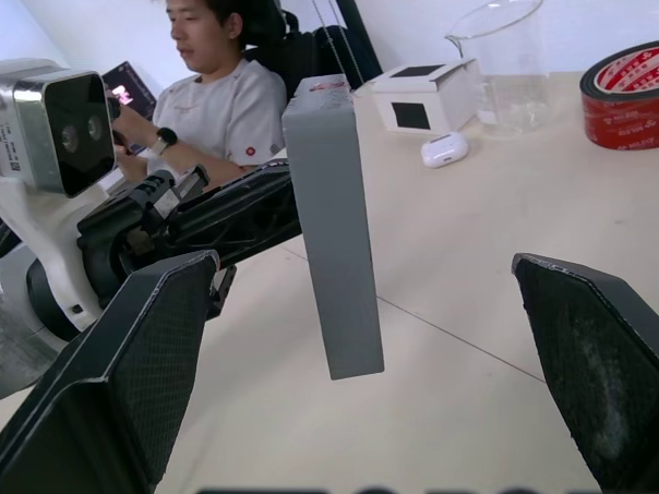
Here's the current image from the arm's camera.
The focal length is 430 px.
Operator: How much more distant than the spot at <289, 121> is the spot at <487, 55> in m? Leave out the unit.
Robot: 0.344
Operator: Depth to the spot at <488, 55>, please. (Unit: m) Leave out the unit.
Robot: 0.430
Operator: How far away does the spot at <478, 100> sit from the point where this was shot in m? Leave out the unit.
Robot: 0.470
